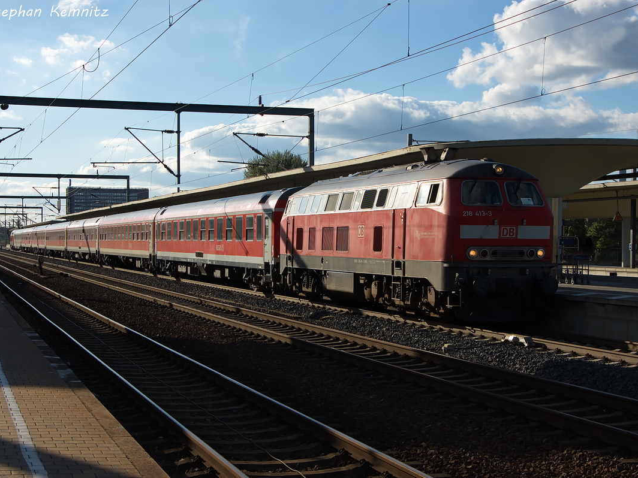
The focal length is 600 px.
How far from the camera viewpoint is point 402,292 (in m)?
13.7

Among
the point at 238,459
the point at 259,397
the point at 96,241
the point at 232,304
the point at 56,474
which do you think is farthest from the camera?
the point at 96,241

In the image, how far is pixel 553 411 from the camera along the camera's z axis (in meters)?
6.54

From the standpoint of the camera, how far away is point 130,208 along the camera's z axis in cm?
4792

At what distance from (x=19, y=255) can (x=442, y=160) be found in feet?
226

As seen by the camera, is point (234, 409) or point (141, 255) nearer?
point (234, 409)

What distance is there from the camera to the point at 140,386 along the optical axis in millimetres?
8721

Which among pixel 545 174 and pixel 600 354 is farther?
pixel 545 174

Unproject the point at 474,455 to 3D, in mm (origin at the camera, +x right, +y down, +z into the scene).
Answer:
(1483, 2073, 5729)

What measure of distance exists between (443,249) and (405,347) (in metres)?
2.76

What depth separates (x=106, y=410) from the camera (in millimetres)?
6827

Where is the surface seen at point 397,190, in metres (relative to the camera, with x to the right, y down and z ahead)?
(1.82, -1.14, 13.94)

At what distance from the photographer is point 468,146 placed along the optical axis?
58.6 feet

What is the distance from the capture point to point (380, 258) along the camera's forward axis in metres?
14.3

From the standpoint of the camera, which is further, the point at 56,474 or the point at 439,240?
the point at 439,240

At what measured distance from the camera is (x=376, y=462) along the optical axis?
531 cm

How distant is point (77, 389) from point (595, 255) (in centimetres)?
5144

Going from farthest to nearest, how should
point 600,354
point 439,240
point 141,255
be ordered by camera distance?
1. point 141,255
2. point 439,240
3. point 600,354

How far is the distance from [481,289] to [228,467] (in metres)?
7.94

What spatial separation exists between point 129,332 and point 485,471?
373 inches

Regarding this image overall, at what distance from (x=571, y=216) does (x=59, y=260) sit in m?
43.6

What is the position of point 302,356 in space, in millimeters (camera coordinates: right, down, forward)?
(-289, 2063, 10493)

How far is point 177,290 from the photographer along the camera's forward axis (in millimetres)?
23740
